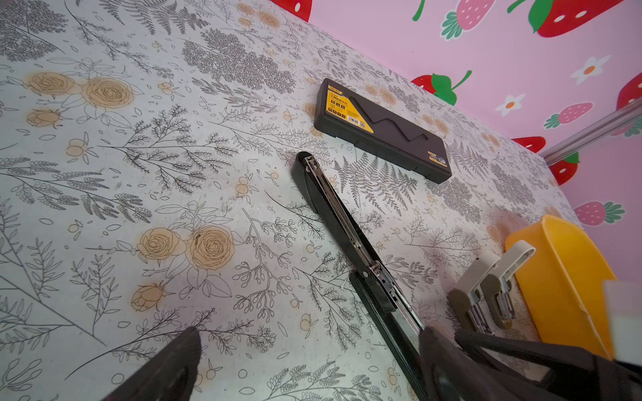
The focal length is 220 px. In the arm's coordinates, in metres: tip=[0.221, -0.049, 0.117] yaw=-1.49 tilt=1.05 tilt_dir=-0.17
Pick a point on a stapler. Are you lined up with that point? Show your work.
Stapler: pixel (333, 208)
Where the gripper would land, going straight down: (256, 346)
Error right in the image ≈ 0.065 m
Error up in the image ≈ 0.122 m
Image right, in the arm's axes = (cos(yaw), sin(yaw)) = (cos(-1.49), sin(-1.49)) = (0.081, -0.997)
Image up, in the arm's axes = (-sin(yaw), cos(yaw)) = (0.997, 0.081)
Move = error right × image right + error up × image up = 0.065 × (0.081, -0.997) + 0.122 × (0.997, 0.081) = (0.127, -0.055) m
Target = tip + move = (0.221, -0.049) + (0.127, -0.055) = (0.348, -0.104) m
Length of the move = √(0.127² + (-0.055)²) = 0.138 m
Lined up (within 0.02 m)? 0.138 ≥ 0.02, so no
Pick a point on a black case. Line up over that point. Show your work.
Black case: pixel (382, 132)
Where the gripper would land, going straight down: (256, 346)
Error right in the image ≈ 0.159 m
Error up in the image ≈ 0.270 m
Image right, in the arm's axes = (cos(yaw), sin(yaw)) = (cos(-1.49), sin(-1.49)) = (0.081, -0.997)
Image up, in the arm's axes = (-sin(yaw), cos(yaw)) = (0.997, 0.081)
Move = error right × image right + error up × image up = 0.159 × (0.081, -0.997) + 0.270 × (0.997, 0.081) = (0.282, -0.137) m
Target = tip + move = (0.221, -0.049) + (0.282, -0.137) = (0.503, -0.186) m
Length of the move = √(0.282² + (-0.137)²) = 0.314 m
Lined up before moving (within 0.02 m)? 0.314 ≥ 0.02, so no
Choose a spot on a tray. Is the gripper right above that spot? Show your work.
Tray: pixel (556, 277)
Where the gripper would land, going straight down: (256, 346)
Error right in the image ≈ 0.399 m
Error up in the image ≈ 0.075 m
Image right, in the arm's axes = (cos(yaw), sin(yaw)) = (cos(-1.49), sin(-1.49)) = (0.081, -0.997)
Image up, in the arm's axes = (-sin(yaw), cos(yaw)) = (0.997, 0.081)
Move = error right × image right + error up × image up = 0.399 × (0.081, -0.997) + 0.075 × (0.997, 0.081) = (0.107, -0.392) m
Target = tip + move = (0.221, -0.049) + (0.107, -0.392) = (0.328, -0.441) m
Length of the move = √(0.107² + (-0.392)²) = 0.406 m
Lined up (within 0.02 m)? 0.406 ≥ 0.02, so no
